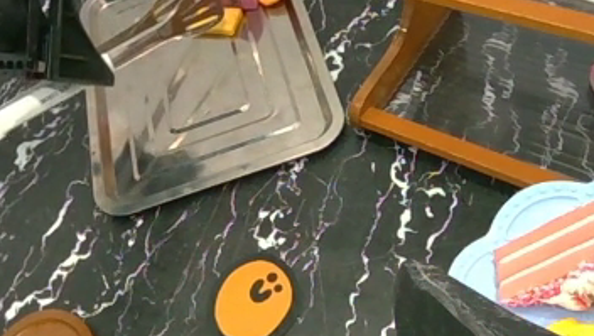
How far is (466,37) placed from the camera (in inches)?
28.95

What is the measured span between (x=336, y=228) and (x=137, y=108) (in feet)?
0.90

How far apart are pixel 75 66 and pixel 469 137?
366 millimetres

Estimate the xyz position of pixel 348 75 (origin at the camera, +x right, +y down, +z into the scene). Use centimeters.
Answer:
(5.0, -9.2, 74.4)

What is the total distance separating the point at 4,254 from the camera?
716mm

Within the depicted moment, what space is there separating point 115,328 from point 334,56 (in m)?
0.35

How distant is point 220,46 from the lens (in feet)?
2.65

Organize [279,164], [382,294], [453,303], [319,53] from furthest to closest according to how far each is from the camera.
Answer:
[319,53] > [279,164] > [382,294] > [453,303]

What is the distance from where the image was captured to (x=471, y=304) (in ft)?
0.38

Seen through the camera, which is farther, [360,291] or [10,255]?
[10,255]

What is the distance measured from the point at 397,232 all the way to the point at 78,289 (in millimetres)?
299

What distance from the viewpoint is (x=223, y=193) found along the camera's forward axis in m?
0.69

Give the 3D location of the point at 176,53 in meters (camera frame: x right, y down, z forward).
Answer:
(-0.137, -0.129, 0.820)

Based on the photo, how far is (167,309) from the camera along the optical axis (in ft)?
2.09

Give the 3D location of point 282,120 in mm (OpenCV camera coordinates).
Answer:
(-16, -46, 728)

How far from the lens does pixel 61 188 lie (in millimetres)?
746

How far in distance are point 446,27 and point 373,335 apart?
0.33 metres

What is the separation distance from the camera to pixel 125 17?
0.87m

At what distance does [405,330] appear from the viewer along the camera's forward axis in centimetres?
14.2

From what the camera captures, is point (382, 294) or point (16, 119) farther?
point (16, 119)

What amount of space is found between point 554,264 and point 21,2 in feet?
1.61

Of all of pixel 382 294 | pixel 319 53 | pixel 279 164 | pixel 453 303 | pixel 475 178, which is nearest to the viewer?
pixel 453 303

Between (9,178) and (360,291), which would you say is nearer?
(360,291)
